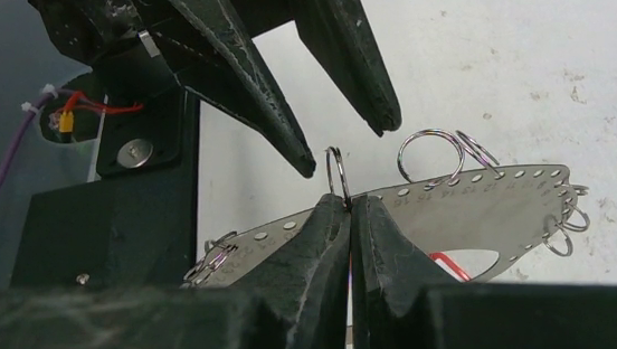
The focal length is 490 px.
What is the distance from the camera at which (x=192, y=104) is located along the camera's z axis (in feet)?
1.47

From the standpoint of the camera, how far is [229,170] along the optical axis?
403mm

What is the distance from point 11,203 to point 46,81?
0.478 feet

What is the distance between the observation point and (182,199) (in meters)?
0.39

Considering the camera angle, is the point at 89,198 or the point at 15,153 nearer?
the point at 89,198

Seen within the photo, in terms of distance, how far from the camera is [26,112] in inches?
19.19

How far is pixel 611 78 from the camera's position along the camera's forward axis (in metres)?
0.38

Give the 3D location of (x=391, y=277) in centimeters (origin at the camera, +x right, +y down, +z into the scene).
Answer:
(1.4, 1.8, 8.3)

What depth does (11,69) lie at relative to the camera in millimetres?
532

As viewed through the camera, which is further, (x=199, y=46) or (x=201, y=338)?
(x=199, y=46)

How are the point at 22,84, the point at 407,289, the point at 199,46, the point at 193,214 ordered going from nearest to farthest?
the point at 407,289 → the point at 199,46 → the point at 193,214 → the point at 22,84

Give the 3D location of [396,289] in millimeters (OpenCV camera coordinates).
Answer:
(14, 18, 77)

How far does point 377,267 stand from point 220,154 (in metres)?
0.34

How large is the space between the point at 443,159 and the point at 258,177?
0.15 metres

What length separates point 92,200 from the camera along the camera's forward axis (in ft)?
1.34

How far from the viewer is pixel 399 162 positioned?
368 mm

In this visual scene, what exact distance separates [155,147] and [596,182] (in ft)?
1.14

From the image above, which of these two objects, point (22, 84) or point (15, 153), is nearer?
point (15, 153)

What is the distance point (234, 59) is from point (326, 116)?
28.1 cm

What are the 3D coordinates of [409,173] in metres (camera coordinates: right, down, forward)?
(0.078, -0.001, 0.367)

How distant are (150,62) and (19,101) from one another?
6.58 inches

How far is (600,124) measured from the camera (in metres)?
0.36

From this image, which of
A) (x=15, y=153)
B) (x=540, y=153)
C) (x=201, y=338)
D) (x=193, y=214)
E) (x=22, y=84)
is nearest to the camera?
(x=201, y=338)
